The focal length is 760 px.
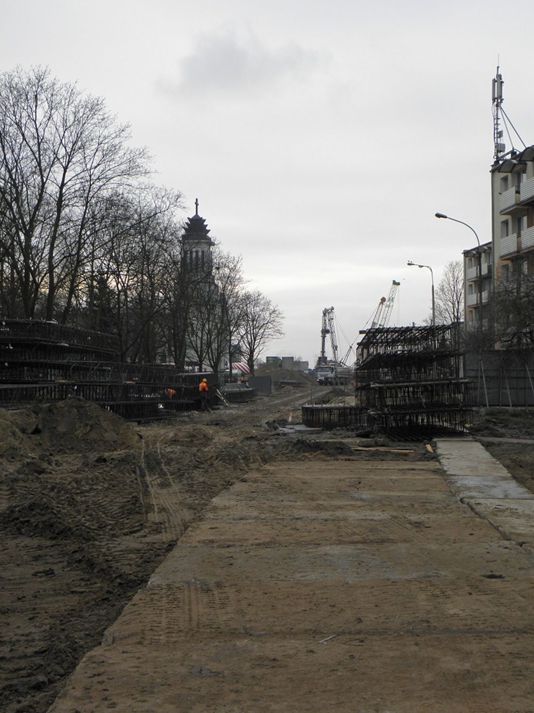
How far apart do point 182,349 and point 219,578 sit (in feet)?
185

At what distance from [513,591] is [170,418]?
99.5ft

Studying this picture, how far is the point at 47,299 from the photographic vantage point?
138 feet

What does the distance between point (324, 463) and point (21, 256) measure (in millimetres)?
31435

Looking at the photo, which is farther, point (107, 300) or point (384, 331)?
point (107, 300)

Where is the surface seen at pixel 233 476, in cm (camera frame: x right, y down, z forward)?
(-63, 228, 1450)

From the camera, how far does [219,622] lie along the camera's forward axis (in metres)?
5.37

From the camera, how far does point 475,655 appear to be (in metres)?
4.66

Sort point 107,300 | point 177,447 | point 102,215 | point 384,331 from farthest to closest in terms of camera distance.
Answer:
point 107,300, point 102,215, point 384,331, point 177,447

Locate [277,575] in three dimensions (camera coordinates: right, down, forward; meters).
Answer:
(0.09, 1.91, 6.67)

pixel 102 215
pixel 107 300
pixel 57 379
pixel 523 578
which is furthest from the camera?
pixel 107 300

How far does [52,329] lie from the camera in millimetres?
30698

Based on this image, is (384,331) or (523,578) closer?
(523,578)

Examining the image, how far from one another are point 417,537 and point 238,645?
3.81 m

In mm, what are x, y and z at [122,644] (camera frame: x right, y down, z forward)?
(-936, 1868, 4954)

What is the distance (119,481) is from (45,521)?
3.70 m

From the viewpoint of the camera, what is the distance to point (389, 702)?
13.2ft

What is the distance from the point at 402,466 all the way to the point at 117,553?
887 cm

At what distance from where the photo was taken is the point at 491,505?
10.3m

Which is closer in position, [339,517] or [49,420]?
[339,517]

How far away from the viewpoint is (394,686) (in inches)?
166

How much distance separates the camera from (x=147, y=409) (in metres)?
33.7

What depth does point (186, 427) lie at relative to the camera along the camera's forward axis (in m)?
27.7
